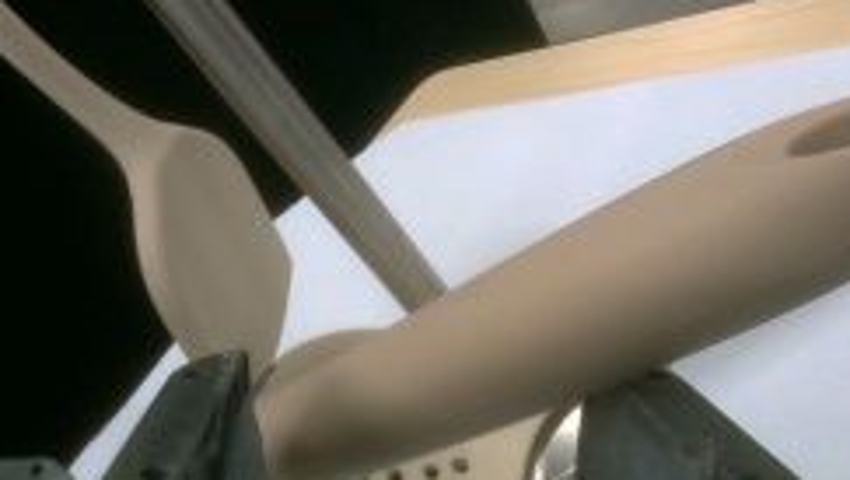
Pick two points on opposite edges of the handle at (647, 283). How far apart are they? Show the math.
True size ≈ 2.0 cm
Endpoints: (611, 205), (680, 355)
Size in pixels = √((680 − 611)² + (355 − 205)²) = 165 px
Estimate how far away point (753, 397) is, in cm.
25.4
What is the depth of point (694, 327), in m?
0.087
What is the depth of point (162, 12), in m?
0.224
